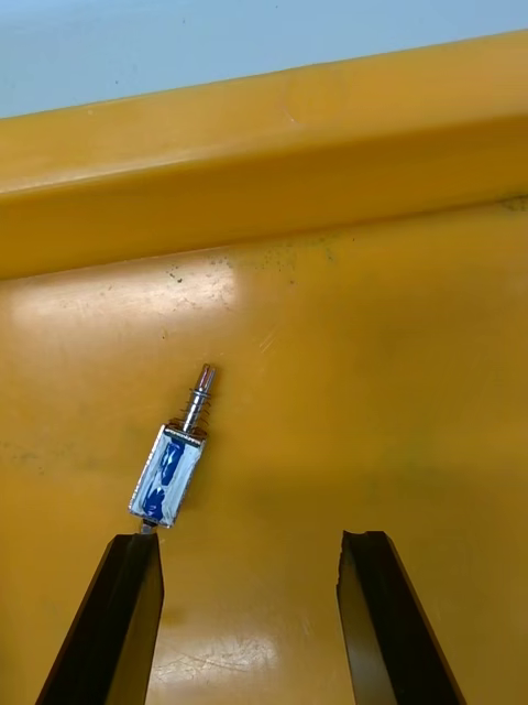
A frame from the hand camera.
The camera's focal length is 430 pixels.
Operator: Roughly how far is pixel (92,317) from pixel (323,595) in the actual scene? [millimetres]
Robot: 127 millimetres
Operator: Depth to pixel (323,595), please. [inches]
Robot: 6 inches
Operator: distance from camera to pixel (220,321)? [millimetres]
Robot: 148 millimetres
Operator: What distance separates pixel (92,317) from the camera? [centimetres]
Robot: 15 centimetres
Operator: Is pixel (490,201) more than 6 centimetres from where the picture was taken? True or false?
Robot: true
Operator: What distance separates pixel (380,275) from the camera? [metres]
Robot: 0.15 metres
